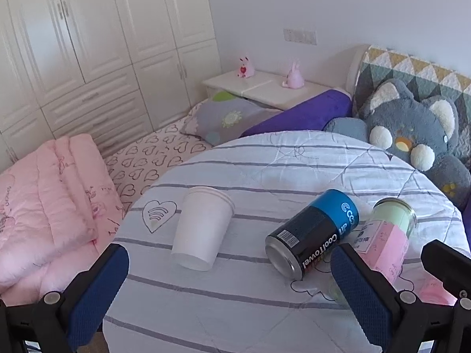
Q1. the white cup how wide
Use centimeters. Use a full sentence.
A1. The white cup is roughly 6.1 centimeters across.

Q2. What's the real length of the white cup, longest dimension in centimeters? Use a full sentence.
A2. In the real world, the longest dimension of the white cup is about 10.8 centimeters.

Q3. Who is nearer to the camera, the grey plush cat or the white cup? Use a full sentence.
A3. Out of the grey plush cat and the white cup, closest to the camera is the white cup.

